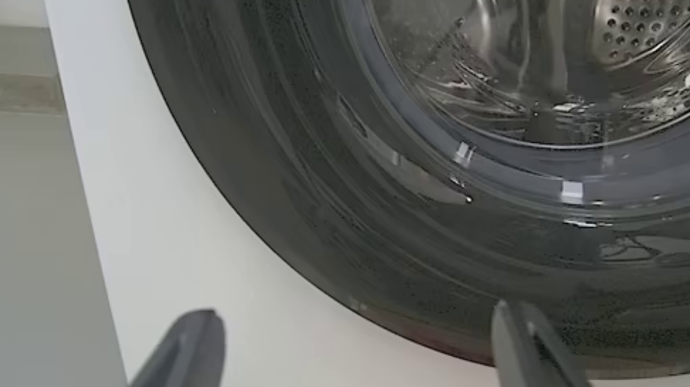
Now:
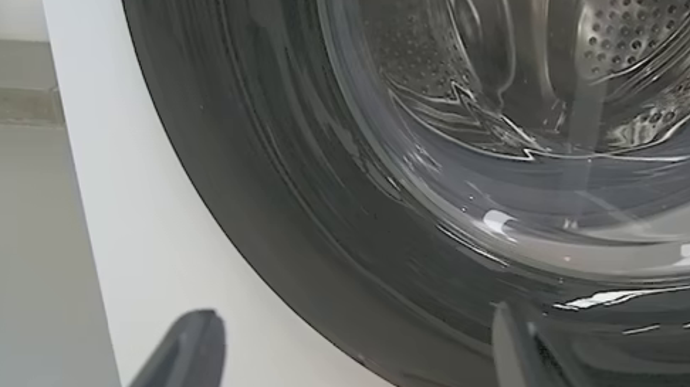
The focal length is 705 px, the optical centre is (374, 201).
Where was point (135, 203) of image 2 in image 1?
[139, 196]
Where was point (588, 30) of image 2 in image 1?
[606, 12]
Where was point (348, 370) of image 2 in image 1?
[359, 365]
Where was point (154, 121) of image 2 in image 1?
[157, 111]
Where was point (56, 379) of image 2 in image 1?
[62, 371]
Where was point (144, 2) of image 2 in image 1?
out of view
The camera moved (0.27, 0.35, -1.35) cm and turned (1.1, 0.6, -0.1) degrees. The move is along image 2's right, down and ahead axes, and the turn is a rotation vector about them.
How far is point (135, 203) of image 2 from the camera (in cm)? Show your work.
Same point in image 1: (139, 196)
Lens distortion: small
With the camera's turn undone = (139, 196) rotated by (-1.1, -0.6, 0.1) degrees = (131, 209)
Disparity in y = 209 - 203 = 6 px, too small to triangulate
Depth by eye ≈ 41.8 cm
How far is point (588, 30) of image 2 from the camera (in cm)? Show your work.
Same point in image 1: (606, 12)
Lens distortion: small
With the camera's turn undone = (606, 12) rotated by (-1.1, -0.6, 0.1) degrees = (597, 27)
Disparity in x = 597 - 588 = 9 px, too small to triangulate
Depth by eye ≈ 39.6 cm
